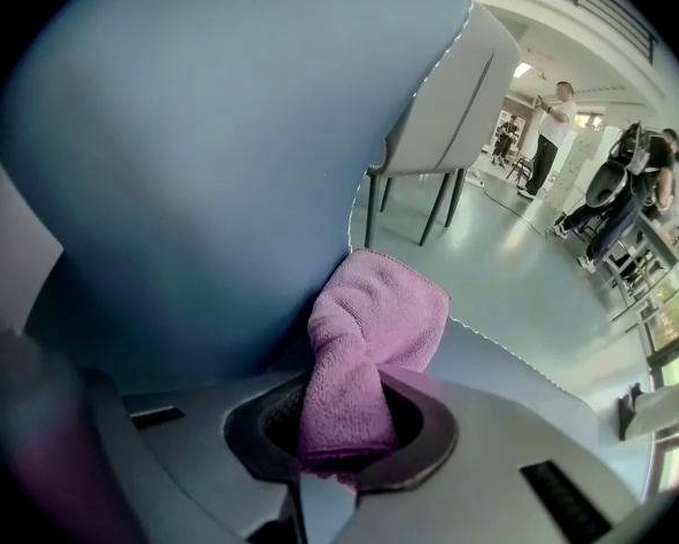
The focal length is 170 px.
depth of the spot at 459,236
Answer:
0.865 m
What's the length of the vector from the spot at 393,250 to the spot at 461,287?
Answer:
0.352 m
Determine the distance from the spot at 480,183 to the spot at 375,231.
Answer:
1.606 m
What's the distance to the spot at 489,269 from the camera position?
Answer:
0.712 m
How far do you reckon the spot at 489,269 is from the spot at 459,236?
Answer:
0.252 m
What depth does the camera see the spot at 461,287 at?
Answer:
0.657 m
The spot at 480,183 or the spot at 393,250, which one's closer?
Answer:
The spot at 393,250
At what distance from the camera does the spot at 496,234 appear?
Answer:
0.889 m
